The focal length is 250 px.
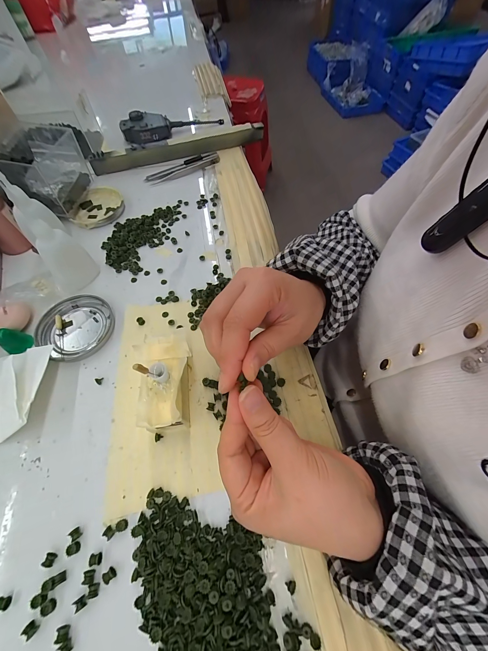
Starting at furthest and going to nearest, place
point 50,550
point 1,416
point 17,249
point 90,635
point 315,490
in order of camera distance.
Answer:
1. point 17,249
2. point 1,416
3. point 50,550
4. point 90,635
5. point 315,490

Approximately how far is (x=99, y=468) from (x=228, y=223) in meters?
0.314

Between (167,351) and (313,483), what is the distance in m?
0.154

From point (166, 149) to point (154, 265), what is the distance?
24.0 centimetres

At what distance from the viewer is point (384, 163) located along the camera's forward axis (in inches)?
65.74

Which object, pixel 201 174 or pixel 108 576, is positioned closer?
pixel 108 576

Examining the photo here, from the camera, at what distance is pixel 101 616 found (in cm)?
17.0

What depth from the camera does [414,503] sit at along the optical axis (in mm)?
141

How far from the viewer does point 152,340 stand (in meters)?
0.237

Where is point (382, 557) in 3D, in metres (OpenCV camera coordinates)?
(0.073, 0.123, 0.134)

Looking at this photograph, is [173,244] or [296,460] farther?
[173,244]

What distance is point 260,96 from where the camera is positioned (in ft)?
4.375

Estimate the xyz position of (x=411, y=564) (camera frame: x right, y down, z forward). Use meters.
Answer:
(0.083, 0.119, 0.125)

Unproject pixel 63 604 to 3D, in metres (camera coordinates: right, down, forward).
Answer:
(-0.124, 0.192, 0.174)

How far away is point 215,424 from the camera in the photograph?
0.746 feet

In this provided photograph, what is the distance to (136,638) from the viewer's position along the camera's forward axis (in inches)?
6.52

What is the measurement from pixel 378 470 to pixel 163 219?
378 mm

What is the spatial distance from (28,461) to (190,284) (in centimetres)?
22.3

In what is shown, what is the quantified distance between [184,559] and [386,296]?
26.2 centimetres

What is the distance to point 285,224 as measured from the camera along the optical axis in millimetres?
1831

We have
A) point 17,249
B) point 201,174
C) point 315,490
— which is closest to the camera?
point 315,490

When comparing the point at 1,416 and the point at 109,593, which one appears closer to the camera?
the point at 109,593

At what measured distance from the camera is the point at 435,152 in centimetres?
20.5
